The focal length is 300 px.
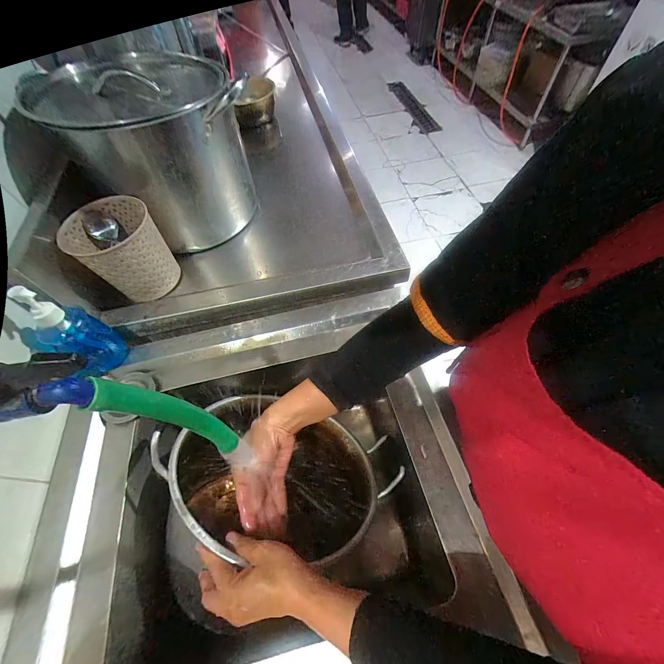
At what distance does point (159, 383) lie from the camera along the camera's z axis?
1.679ft

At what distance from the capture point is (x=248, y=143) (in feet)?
3.367

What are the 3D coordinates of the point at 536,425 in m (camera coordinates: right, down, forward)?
(0.114, 0.053, 0.168)

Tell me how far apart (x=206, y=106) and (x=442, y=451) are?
621mm

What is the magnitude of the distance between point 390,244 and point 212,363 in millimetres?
408

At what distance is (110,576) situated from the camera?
0.376 metres

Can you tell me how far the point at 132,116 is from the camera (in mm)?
542

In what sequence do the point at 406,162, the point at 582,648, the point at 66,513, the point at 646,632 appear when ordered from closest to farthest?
the point at 646,632, the point at 582,648, the point at 66,513, the point at 406,162

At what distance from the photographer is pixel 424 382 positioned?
1.551ft

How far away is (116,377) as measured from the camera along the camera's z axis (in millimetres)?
517

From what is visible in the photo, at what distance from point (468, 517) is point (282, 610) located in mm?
237

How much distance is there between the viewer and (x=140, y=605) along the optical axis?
410 millimetres

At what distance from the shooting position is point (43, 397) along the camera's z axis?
0.546 feet

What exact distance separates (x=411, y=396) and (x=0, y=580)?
55.1 cm

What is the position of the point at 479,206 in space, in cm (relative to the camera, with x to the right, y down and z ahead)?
(105.8, -90.2, 216.2)

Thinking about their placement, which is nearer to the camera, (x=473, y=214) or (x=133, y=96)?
(x=133, y=96)

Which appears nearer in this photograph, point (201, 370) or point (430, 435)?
point (430, 435)

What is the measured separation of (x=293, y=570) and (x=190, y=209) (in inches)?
23.33

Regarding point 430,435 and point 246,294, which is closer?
point 430,435

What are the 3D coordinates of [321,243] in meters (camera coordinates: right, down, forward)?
(-0.024, -0.194, 0.659)

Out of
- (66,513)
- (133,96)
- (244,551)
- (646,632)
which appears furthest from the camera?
(133,96)

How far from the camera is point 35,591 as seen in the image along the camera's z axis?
14.39 inches

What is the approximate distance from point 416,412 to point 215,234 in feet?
1.728
